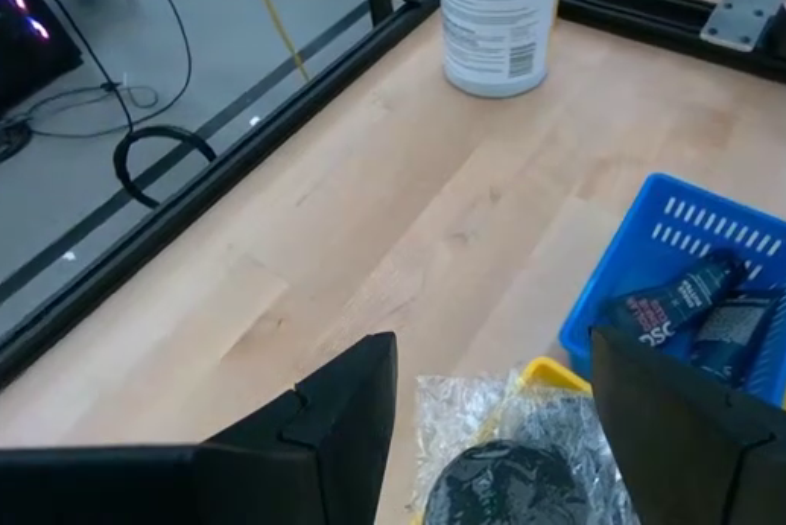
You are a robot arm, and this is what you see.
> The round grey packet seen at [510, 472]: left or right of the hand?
Right.
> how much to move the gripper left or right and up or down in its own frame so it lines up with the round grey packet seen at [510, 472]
Move 1.8 centimeters to the right and 10.8 centimeters down.
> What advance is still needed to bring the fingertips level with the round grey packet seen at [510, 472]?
Something like 7.4 centimeters.
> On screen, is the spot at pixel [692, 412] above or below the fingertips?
In the picture, the spot at pixel [692, 412] is below the fingertips.
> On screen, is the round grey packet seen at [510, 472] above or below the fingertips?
The round grey packet seen at [510, 472] appears below the fingertips in the frame.
